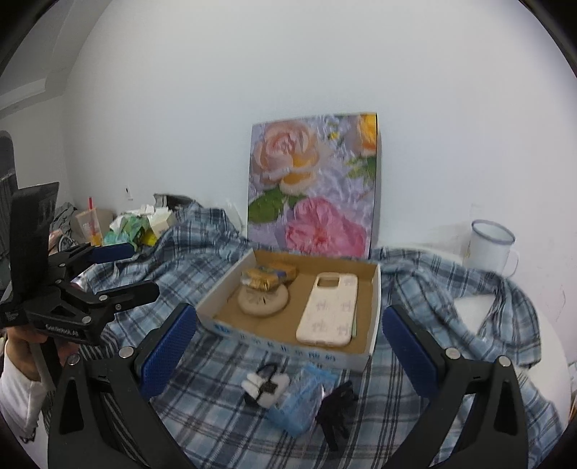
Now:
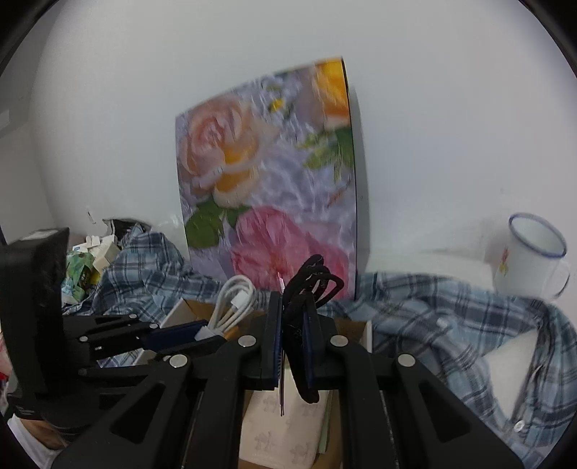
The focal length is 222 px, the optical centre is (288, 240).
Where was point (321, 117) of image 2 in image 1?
[360, 148]
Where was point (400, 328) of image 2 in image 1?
[396, 268]
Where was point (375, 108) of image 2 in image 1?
[391, 145]
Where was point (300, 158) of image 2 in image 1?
[345, 171]
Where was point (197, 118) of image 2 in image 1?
[273, 131]
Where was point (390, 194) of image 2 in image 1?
[394, 202]
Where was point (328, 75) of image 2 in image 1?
[367, 123]
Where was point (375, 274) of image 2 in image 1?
[381, 248]
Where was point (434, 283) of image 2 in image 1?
[418, 254]
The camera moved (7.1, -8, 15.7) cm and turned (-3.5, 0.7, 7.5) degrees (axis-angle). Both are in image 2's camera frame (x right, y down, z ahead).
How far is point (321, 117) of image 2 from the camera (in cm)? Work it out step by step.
In image 1: (360, 148)
Lens distortion: too large to triangulate
Estimated depth: about 21.9 cm
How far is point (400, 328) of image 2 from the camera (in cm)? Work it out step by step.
In image 1: (396, 268)
Lens distortion: too large to triangulate
Estimated depth: about 17.2 cm
